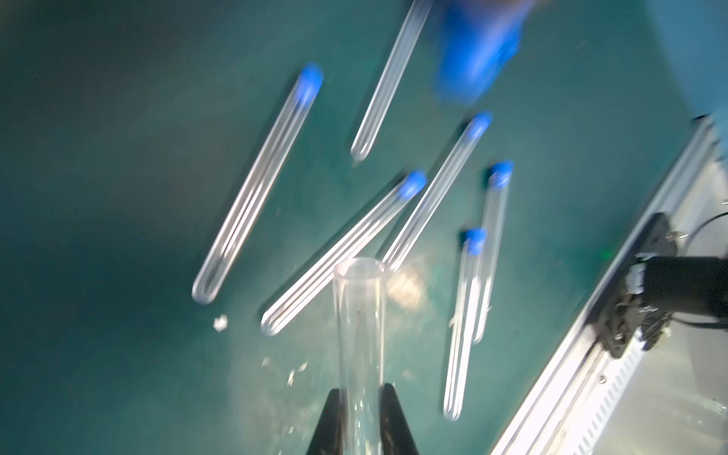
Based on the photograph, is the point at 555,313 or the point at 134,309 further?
the point at 555,313

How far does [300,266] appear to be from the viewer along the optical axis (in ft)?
0.598

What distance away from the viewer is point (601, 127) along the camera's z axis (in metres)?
0.304

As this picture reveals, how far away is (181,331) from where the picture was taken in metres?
0.157

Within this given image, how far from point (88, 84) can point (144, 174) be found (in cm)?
5.2

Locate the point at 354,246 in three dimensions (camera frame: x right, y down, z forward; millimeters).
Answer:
(-5, 7, 196)

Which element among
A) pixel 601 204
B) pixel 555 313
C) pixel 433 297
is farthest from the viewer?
pixel 601 204

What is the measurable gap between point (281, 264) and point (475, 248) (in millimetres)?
171

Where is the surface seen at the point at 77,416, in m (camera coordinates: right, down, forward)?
(-0.157, 0.093, 0.140)

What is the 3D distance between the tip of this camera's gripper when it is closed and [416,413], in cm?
16.1

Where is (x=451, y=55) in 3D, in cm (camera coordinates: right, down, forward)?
(8.1, -15.1, 22.6)

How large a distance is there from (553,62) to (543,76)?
23 mm

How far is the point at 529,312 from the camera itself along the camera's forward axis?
0.267 m

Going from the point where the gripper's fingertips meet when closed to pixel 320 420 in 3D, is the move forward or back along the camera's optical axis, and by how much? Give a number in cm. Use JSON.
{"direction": "back", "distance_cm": 2.0}

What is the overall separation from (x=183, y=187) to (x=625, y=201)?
1.561ft

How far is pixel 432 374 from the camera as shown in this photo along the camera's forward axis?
224 mm

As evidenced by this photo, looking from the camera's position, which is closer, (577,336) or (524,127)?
(524,127)

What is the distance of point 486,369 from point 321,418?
227mm

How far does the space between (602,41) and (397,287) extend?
0.375 m

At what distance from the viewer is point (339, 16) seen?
191mm

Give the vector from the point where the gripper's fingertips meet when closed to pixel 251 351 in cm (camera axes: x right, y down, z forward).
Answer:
(-7.4, 2.2, 7.6)

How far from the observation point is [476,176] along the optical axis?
0.238 m

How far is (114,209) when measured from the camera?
0.477 feet

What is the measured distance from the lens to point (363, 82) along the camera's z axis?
0.198m

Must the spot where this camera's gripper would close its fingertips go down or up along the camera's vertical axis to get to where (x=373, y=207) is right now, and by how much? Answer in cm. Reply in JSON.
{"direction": "up", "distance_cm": 7.2}

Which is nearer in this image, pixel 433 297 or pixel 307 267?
pixel 307 267

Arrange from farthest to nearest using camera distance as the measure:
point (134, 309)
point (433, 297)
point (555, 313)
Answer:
1. point (555, 313)
2. point (433, 297)
3. point (134, 309)
